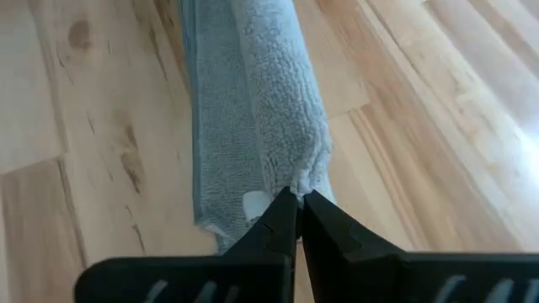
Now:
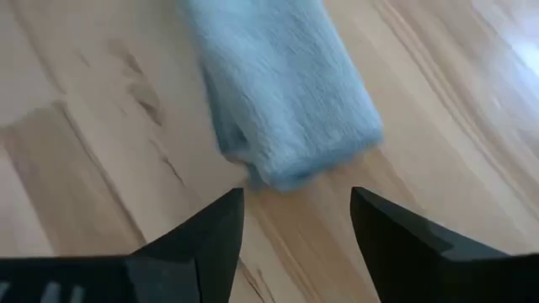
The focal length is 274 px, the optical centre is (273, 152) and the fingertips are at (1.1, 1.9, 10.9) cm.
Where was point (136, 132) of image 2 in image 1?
[117, 197]
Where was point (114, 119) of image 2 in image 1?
[101, 181]
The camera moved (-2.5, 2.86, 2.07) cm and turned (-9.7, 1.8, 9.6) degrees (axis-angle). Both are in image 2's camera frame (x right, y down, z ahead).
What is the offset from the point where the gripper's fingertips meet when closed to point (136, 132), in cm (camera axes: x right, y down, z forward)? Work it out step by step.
Match in image 1: (117, 197)
Lens distortion: small
Corrected for the turn = (117, 197) rotated by (9.7, -1.8, -9.6) degrees = (115, 177)
Parallax in y = 177 - 132 = 45 px
Pixels from centre = 177 - 152 = 25 px
Depth = (focal length × move down - pixels from centre × move ahead) / parallax = (274 × 2.86 - 25 × 2.07) / 45 = (783.64 - 51.75) / 45 = 731.89 / 45 = 16.3 cm
Right of the camera = (x - centre x) × depth / focal length = (136 - 273) × 16.3 / 274 = -8.2 cm
Down from the camera = (y - centre y) × depth / focal length = (132 - 152) × 16.3 / 274 = -1.2 cm
Offset = (right, down, depth) - fingertips = (-8.2, -1.2, 16.3) - (1.1, 1.9, 10.9) = (-9.3, -3.1, 5.4) cm
Between the fingers? no
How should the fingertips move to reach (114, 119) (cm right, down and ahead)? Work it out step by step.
Match in image 1: (101, 181)
Lens distortion: small
Corrected for the turn = (101, 181) rotated by (9.7, -1.8, -9.6) degrees = (95, 164)
Parallax in y = 164 - 119 = 45 px
Pixels from centre = 164 - 152 = 12 px
Depth = (focal length × move down - pixels from centre × move ahead) / parallax = (274 × 2.86 - 12 × 2.07) / 45 = (783.64 - 24.84) / 45 = 758.8 / 45 = 16.9 cm
Right of the camera = (x - centre x) × depth / focal length = (114 - 273) × 16.9 / 274 = -9.8 cm
Down from the camera = (y - centre y) × depth / focal length = (119 - 152) × 16.9 / 274 = -2.0 cm
Offset = (right, down, depth) - fingertips = (-9.8, -2.0, 16.9) - (1.1, 1.9, 10.9) = (-10.9, -3.9, 6.0) cm
Between the fingers? no
